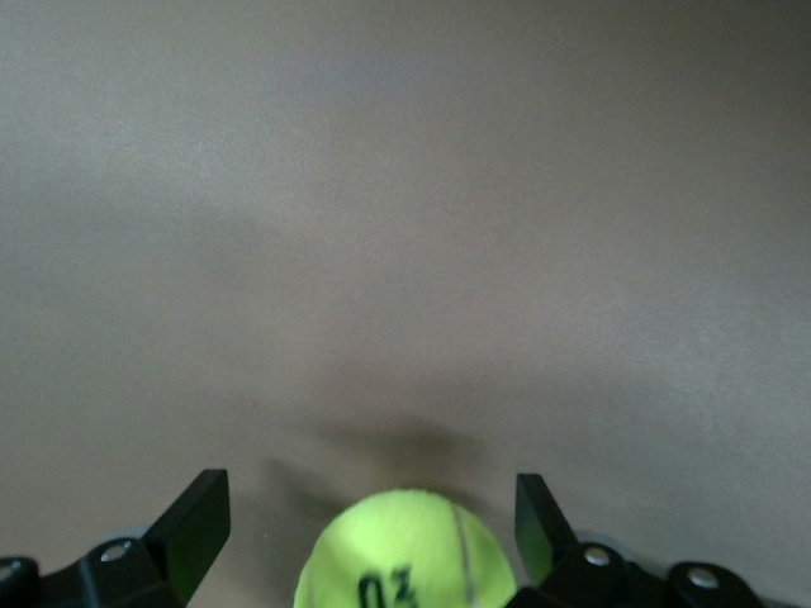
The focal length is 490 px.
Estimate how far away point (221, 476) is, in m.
0.144
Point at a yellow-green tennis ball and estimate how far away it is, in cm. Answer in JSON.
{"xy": [407, 547], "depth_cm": 13.4}
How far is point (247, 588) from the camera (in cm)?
17.3
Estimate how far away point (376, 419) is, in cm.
17.2
